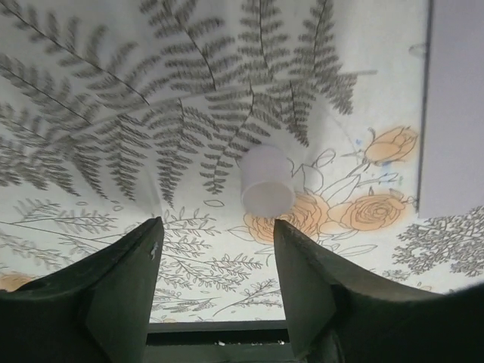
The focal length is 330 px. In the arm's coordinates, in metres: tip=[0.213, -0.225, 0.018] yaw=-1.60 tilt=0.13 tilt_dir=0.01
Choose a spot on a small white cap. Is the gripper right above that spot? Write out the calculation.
Small white cap: at (267, 187)
Spot straight below the gripper: (216, 212)
Gap right in the picture ≈ 0.019 m
Gap up in the picture ≈ 0.034 m
Picture right, in the arm's axes = (cos(yaw), sin(yaw)) = (cos(-1.60), sin(-1.60)) = (-0.029, -1.000)
Picture up, in the arm's axes = (-sin(yaw), cos(yaw)) = (1.000, -0.029)
Move = gap right × picture right + gap up × picture up = 0.019 × (-0.029, -1.000) + 0.034 × (1.000, -0.029) = (0.033, -0.020) m
Goal = tip + move = (0.213, -0.225) + (0.033, -0.020) = (0.246, -0.245) m
Length of the move = √(0.033² + (-0.020)²) = 0.039 m
Lined up (within 0.02 m)? 0.039 ≥ 0.02, so no
